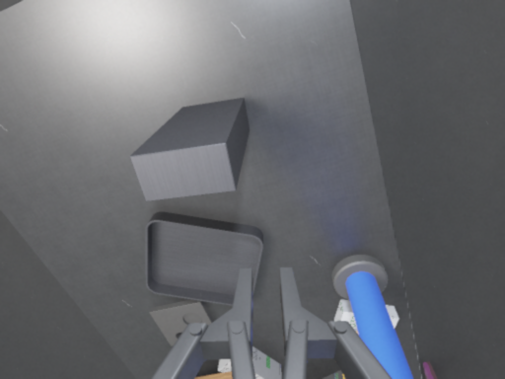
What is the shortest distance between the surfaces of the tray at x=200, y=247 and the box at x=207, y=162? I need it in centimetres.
13.3
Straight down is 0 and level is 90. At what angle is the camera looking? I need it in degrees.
28
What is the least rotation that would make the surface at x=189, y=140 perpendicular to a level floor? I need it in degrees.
0
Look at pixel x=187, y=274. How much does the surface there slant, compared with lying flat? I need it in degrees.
0
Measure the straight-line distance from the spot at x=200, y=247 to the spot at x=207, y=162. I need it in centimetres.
30.3
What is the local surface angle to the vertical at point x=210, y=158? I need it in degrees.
90
